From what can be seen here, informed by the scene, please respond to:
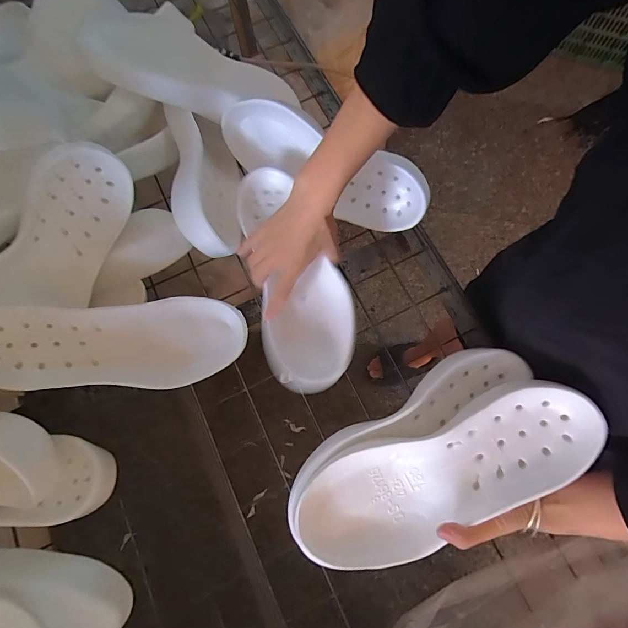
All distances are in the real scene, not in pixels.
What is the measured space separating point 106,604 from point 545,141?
1825mm

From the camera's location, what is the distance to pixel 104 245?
49.8cm

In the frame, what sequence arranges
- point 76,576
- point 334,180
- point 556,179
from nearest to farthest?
point 334,180, point 76,576, point 556,179

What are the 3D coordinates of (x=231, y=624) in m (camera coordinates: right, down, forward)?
(-0.097, 0.372, 0.444)

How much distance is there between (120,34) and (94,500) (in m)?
0.56

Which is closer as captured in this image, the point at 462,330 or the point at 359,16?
the point at 462,330

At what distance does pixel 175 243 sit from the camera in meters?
0.52

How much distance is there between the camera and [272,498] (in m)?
1.17

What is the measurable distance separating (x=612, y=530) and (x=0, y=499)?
2.040 feet

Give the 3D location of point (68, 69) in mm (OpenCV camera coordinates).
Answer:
(-334, -335, 540)

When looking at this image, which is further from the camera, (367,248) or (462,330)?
(367,248)

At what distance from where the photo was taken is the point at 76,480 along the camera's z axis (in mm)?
461

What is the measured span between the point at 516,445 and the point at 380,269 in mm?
294

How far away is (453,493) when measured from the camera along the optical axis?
36.0cm

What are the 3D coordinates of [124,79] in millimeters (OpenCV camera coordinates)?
(-226, -281, 468)

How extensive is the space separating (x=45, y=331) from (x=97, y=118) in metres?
0.28

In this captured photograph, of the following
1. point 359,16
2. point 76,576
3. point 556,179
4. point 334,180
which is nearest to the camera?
point 334,180

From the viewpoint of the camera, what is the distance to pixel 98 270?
19.76 inches

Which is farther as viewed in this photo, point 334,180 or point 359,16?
point 359,16

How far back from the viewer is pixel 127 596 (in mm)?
435

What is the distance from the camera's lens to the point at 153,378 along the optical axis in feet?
1.58

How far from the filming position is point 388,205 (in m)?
0.53

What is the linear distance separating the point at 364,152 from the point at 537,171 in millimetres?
1398
